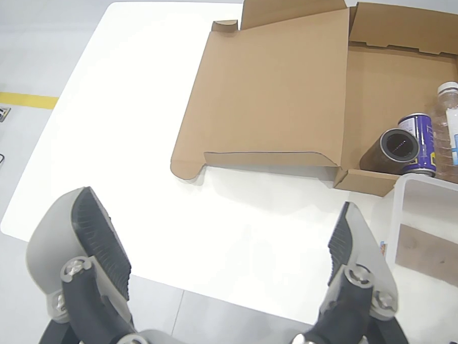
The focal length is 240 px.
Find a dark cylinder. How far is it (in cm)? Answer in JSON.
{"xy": [394, 149], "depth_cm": 32.7}
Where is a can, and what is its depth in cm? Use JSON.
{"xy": [417, 123], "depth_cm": 34.2}
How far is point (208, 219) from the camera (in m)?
0.388
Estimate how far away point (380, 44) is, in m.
0.432
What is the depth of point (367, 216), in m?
0.357
